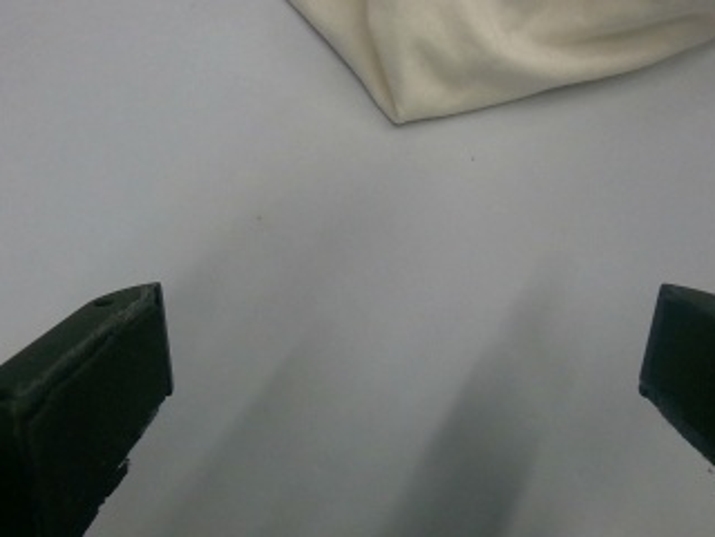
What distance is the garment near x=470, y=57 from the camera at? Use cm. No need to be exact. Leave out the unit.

16

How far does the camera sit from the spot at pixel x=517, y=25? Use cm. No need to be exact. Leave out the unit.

16

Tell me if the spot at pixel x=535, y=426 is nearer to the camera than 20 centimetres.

Yes.

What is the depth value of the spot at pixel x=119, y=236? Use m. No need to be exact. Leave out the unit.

0.14

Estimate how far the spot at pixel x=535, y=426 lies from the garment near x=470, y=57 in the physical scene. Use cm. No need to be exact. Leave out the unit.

12

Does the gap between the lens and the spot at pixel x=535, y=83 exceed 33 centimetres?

No.

